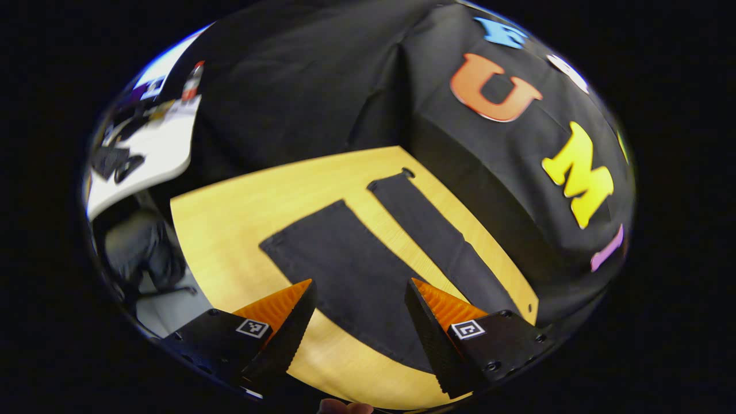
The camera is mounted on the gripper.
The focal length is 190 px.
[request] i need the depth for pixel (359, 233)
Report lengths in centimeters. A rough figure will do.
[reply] 31 cm
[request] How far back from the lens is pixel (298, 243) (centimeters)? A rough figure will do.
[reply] 24 cm
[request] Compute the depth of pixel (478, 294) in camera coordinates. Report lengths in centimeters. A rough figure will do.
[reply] 33 cm
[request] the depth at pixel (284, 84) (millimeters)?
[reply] 484 mm
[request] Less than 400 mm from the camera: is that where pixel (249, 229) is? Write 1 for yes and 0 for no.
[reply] 1
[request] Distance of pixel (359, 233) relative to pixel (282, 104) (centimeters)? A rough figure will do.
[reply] 65 cm
